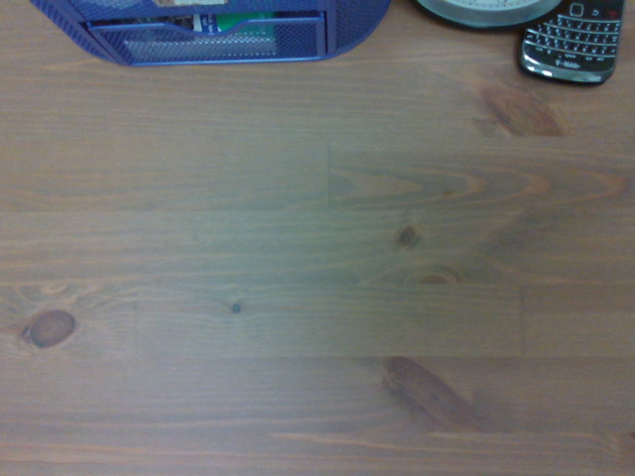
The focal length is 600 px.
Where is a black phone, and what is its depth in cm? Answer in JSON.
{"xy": [571, 45], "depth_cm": 35.3}
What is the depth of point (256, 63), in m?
0.37
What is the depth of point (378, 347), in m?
0.34
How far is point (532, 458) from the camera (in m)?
0.34
